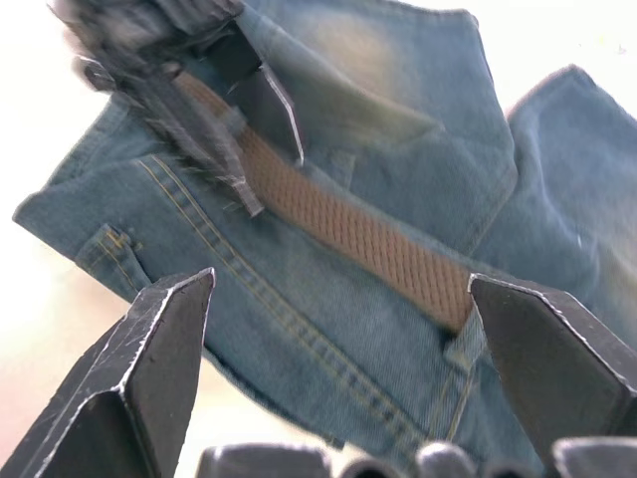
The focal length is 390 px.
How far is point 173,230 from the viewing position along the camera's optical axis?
19.1 cm

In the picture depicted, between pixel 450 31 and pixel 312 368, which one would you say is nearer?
pixel 312 368

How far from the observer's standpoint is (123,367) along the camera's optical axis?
0.201 feet

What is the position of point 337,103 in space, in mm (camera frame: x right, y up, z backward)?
(12, 89, -254)

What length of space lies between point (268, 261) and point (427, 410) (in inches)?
4.22

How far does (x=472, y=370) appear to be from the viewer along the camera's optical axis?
19.8 centimetres

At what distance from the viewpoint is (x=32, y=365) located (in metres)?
0.168

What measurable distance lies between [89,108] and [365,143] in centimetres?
16.6

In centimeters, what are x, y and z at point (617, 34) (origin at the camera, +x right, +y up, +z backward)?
(26.7, 18.5, -34.5)

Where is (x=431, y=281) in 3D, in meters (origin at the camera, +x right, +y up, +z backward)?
(0.060, -0.022, -0.210)

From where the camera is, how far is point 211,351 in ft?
0.600

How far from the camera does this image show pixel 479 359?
20.0cm

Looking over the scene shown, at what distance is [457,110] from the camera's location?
0.278 meters

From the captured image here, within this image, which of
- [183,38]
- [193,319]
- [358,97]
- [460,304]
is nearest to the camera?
[193,319]

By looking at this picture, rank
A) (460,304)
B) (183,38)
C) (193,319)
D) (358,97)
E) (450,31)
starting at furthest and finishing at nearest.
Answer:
(450,31), (358,97), (460,304), (183,38), (193,319)

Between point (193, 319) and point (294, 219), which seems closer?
point (193, 319)

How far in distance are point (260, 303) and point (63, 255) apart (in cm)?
9.1

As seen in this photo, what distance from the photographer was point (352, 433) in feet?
0.593

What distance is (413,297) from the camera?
0.208m

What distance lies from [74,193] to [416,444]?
0.198 m

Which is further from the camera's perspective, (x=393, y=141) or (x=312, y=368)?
(x=393, y=141)

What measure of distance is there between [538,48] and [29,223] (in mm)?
406

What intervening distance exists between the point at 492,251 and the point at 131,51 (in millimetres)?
210
